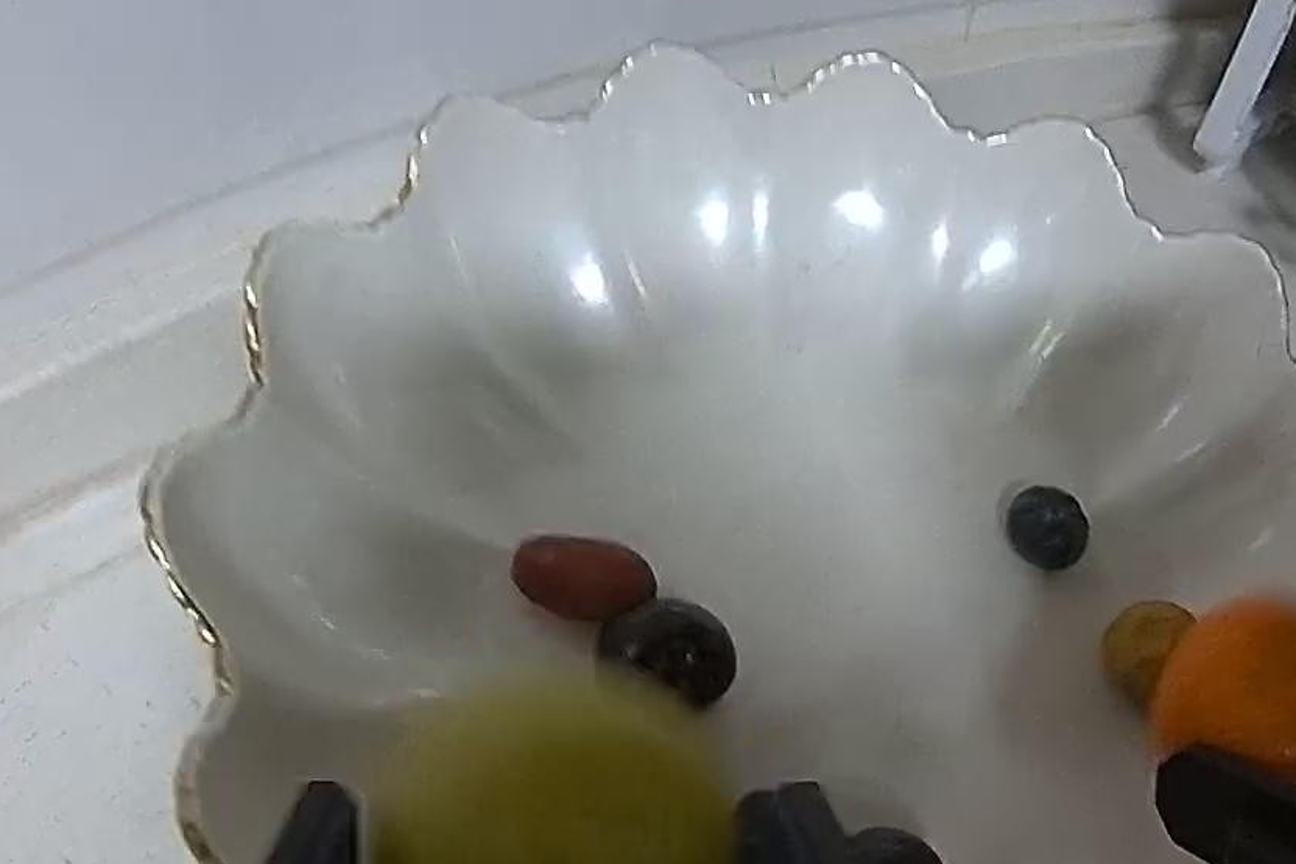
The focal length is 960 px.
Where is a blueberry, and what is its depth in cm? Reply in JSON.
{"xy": [669, 643], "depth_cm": 19.3}
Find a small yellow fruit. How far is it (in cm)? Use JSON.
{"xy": [549, 819], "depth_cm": 9.5}
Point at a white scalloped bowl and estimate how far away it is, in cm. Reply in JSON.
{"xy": [739, 333], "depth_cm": 26.0}
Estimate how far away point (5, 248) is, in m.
0.200
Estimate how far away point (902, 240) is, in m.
0.252
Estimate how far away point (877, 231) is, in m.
0.252
